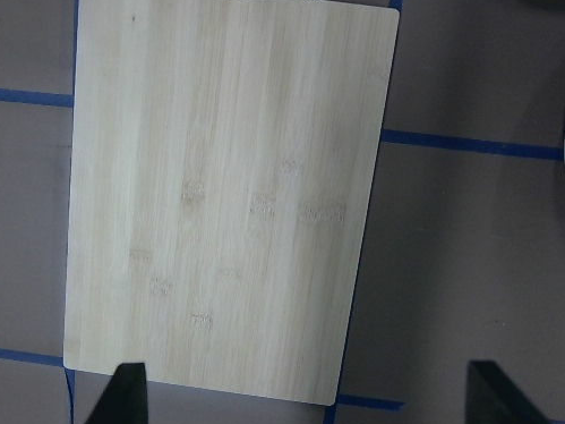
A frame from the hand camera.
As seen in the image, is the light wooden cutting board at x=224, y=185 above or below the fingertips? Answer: Above.
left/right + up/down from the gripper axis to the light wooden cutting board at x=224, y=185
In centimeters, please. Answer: Left by 4.4 centimeters, up by 2.8 centimeters.
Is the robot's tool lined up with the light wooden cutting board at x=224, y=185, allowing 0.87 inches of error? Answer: Nope
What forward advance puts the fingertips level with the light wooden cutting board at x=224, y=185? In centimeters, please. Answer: About 26.9 centimeters.
